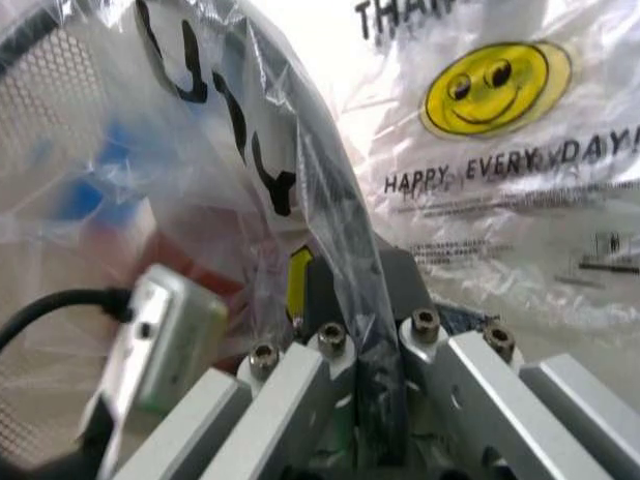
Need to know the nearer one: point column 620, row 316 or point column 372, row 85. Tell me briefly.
point column 620, row 316
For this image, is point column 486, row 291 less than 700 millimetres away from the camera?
Yes
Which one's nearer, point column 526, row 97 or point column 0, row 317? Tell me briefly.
Point column 0, row 317 is closer.
